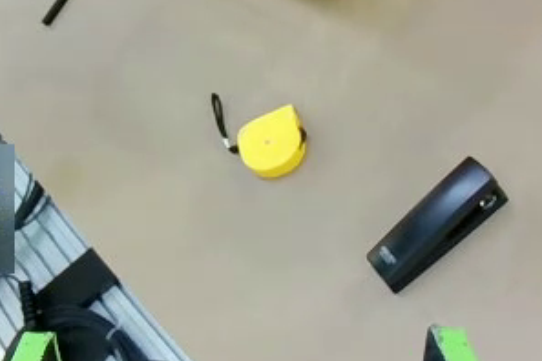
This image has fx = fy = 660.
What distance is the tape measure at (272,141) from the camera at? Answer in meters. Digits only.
0.593
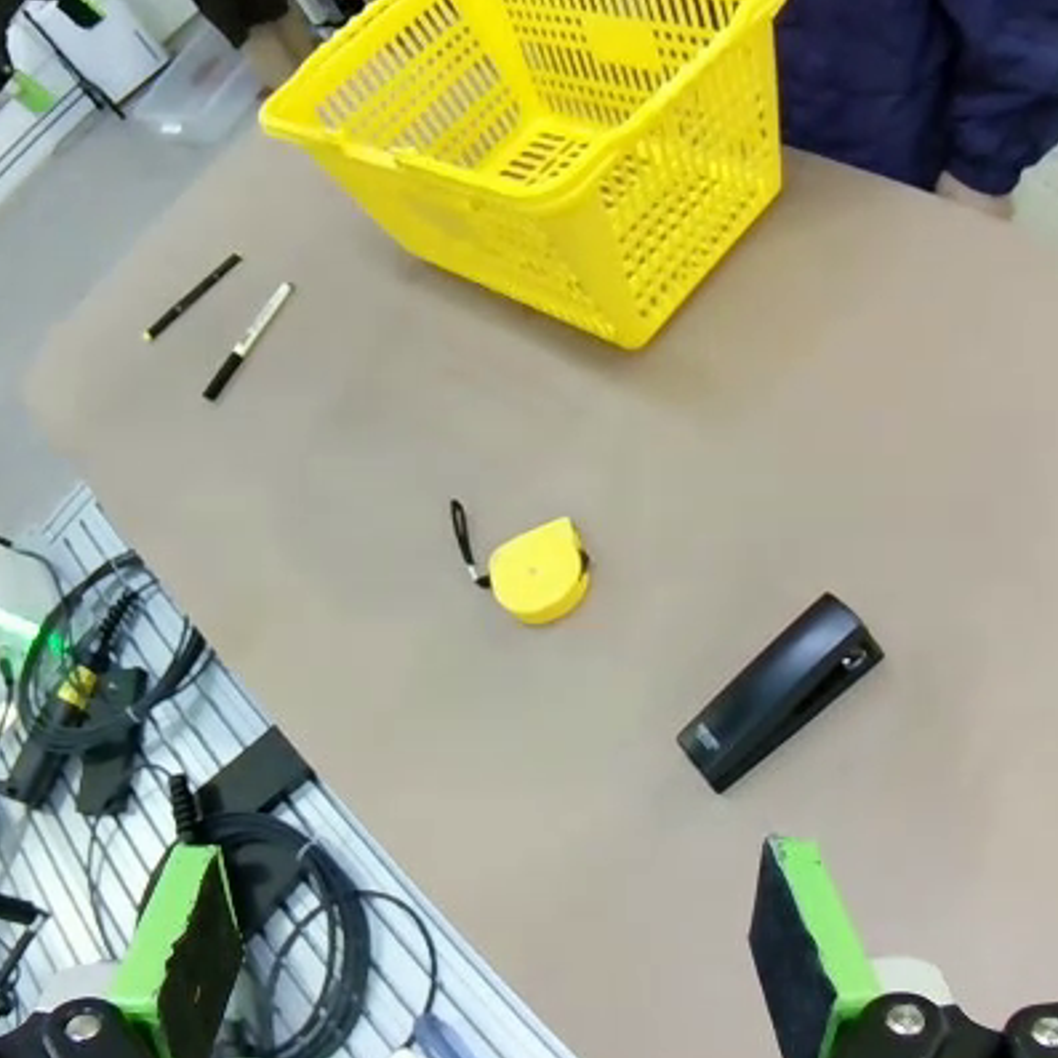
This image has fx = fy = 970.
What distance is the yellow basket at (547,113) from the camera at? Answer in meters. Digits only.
0.825
